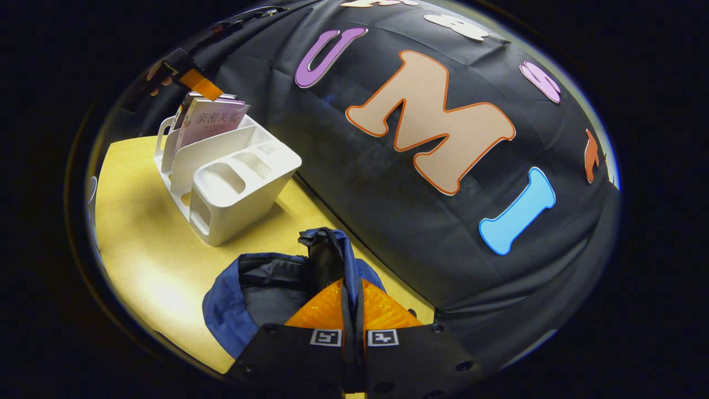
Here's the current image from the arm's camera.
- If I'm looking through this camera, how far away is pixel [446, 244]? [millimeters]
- Around 478 mm
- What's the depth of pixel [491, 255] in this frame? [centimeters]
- Around 40.3 cm
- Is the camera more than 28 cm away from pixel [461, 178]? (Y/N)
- Y
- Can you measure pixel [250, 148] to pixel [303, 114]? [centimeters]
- Around 23.7 cm
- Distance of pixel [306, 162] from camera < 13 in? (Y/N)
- N
